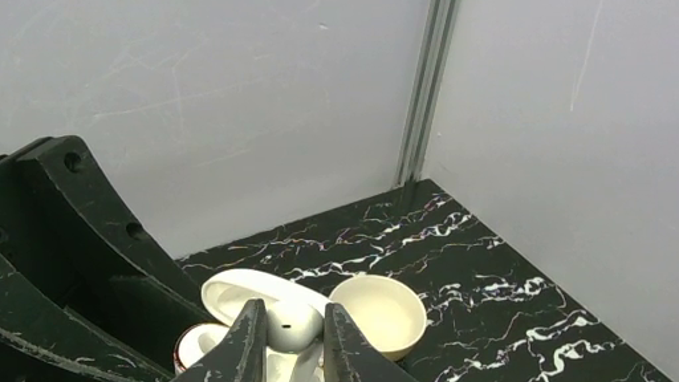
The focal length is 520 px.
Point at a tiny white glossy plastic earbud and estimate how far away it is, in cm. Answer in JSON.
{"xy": [295, 322], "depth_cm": 15.9}
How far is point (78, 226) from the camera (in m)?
0.18
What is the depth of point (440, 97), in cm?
82.0
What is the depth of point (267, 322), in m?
0.12
